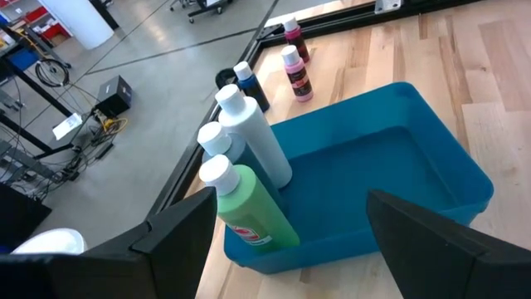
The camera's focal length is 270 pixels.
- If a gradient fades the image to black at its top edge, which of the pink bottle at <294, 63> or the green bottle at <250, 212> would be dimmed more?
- the pink bottle
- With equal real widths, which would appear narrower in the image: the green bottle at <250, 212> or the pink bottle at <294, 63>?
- the pink bottle
